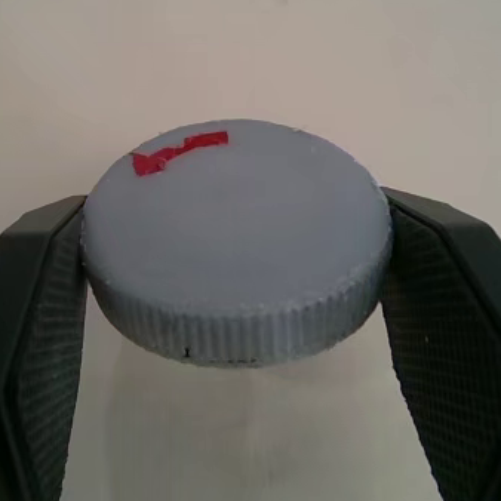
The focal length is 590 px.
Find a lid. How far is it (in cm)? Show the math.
Location: (236, 240)
Edge pixels: (82, 243), (390, 243)
Apparent size = 390 - 82 = 308 px
Physical size ~ 4.4 cm
Depth = focal length * physical size / apparent size = 590 * 4.4 / 308 = 8.4 cm
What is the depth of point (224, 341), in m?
0.072
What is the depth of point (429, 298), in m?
0.074
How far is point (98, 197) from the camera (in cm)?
9.1
